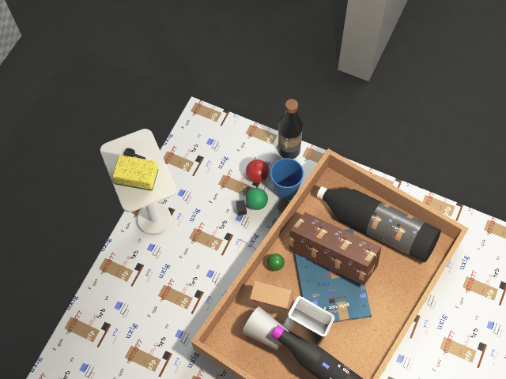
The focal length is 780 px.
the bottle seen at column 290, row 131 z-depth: 1.92m
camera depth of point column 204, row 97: 3.20m
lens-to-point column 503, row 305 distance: 1.88m
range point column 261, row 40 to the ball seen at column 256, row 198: 1.52m
